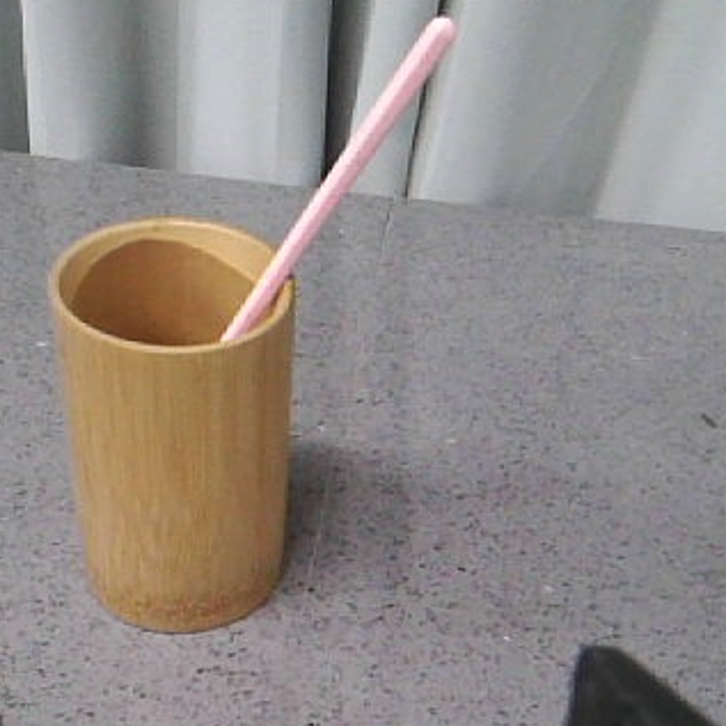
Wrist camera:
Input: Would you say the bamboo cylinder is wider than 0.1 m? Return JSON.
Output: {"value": false}
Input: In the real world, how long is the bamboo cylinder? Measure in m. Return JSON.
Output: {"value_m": 0.148}
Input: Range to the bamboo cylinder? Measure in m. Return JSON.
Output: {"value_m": 0.344}
